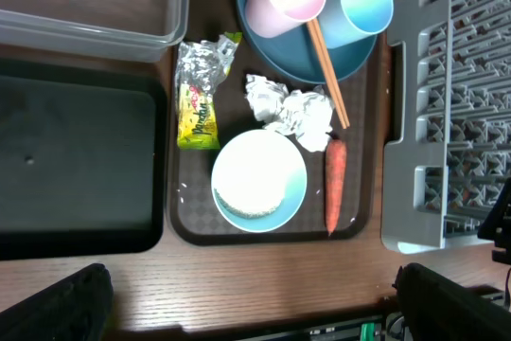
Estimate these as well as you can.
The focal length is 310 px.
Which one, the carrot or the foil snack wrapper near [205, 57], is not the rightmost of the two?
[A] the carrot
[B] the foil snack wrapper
[B] the foil snack wrapper
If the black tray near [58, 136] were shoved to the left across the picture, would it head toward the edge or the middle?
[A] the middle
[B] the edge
[B] the edge
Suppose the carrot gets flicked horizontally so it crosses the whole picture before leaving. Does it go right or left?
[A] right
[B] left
[B] left
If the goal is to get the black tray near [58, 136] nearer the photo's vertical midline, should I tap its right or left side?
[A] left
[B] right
[A] left
